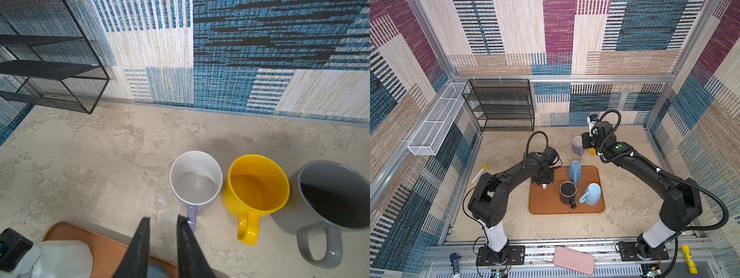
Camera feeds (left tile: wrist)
* **lateral gap to the yellow mug seen at <257, 184>:** 18 cm right
* **the grey mug seen at <339, 196> left or right of hand:** right
* **the lilac mug seen at <195, 179> distance from fingertips:** 26 cm
